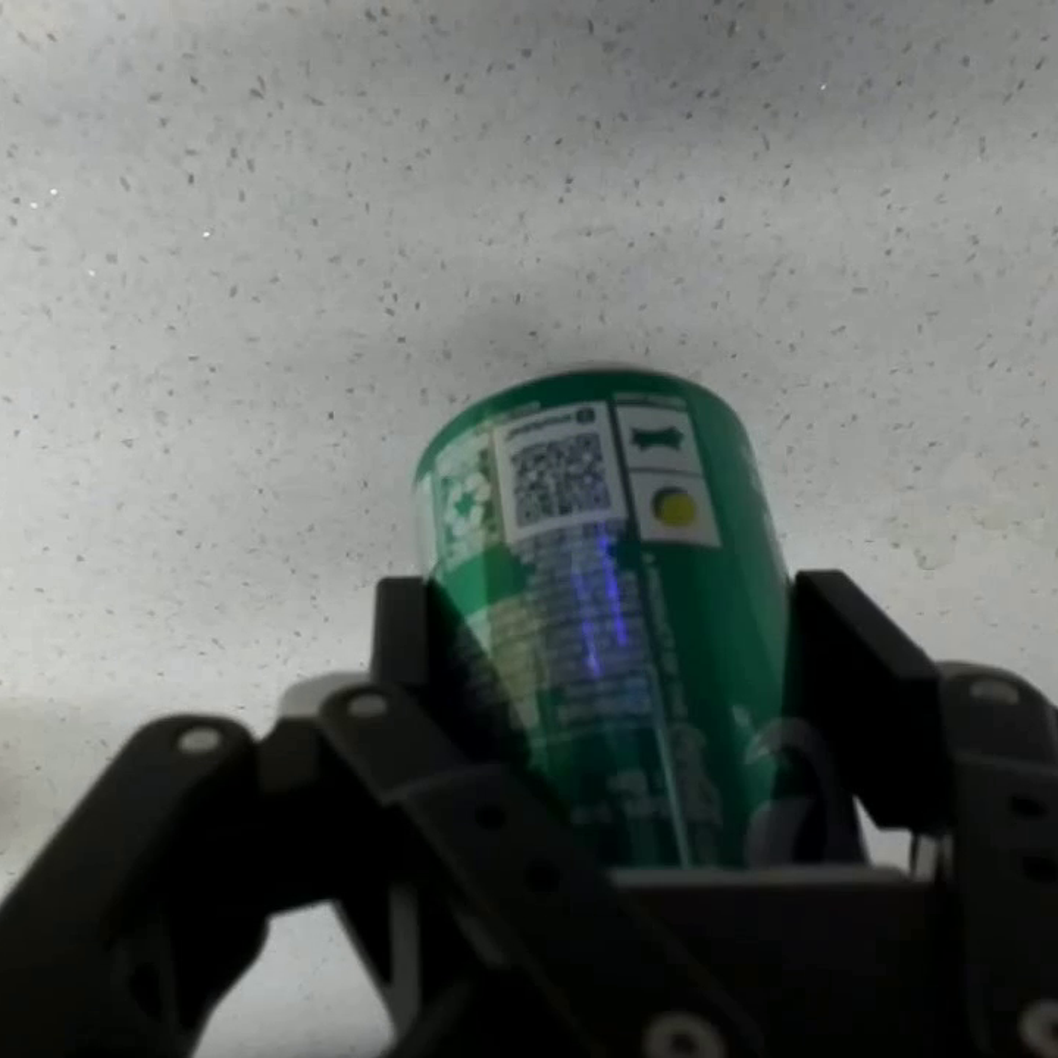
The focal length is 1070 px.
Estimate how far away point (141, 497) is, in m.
0.353
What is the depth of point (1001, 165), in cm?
31.0
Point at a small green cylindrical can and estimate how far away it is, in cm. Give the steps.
Position in the image: (598, 541)
Edges: (459, 685), (788, 593)
Size in the image = √((788 − 459)² + (685 − 593)²) = 342 px
Physical size ≈ 4.8 cm
Depth = focal length × physical size ÷ size in the image = 1070 × 4.8 ÷ 342 = 15.0 cm
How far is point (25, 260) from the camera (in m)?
0.301
